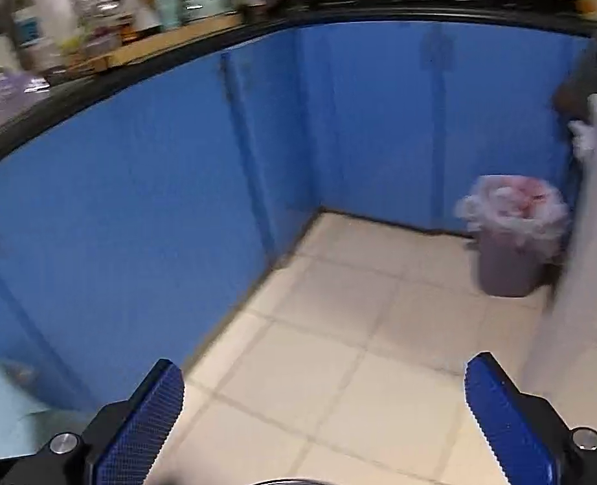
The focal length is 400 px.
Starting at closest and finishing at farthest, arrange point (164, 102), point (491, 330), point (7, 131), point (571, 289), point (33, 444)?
point (33, 444), point (7, 131), point (571, 289), point (164, 102), point (491, 330)

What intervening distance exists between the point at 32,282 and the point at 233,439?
0.572m

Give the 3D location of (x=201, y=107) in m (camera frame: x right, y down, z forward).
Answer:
(-0.236, -0.324, 0.901)

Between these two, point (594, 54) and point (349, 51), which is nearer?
point (594, 54)

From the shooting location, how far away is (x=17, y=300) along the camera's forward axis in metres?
0.584

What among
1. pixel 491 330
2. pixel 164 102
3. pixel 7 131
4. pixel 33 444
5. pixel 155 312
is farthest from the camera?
pixel 491 330

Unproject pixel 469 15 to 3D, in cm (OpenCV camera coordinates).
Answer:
(44.3, -61.0, 86.8)

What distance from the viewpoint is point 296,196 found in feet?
4.455

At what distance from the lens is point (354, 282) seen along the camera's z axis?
1241 millimetres

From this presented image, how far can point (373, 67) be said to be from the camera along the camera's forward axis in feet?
3.607

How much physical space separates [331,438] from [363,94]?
3.213 ft

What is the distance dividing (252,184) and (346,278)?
16.42 inches

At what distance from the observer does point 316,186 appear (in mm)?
1476

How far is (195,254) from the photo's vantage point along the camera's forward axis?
3.258ft

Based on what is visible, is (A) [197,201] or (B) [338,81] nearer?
(A) [197,201]

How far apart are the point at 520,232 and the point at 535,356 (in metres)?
0.326

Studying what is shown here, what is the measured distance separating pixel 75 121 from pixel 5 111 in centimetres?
20.3

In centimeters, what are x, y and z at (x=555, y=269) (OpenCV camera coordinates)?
(80.1, 7.9, 105.8)

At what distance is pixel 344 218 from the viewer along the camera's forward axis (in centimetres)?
152.4

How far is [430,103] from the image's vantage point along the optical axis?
1.080 metres

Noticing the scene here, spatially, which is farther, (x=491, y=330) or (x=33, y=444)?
(x=491, y=330)

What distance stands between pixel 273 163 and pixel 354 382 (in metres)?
0.674

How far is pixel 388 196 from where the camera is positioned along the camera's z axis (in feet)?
4.463
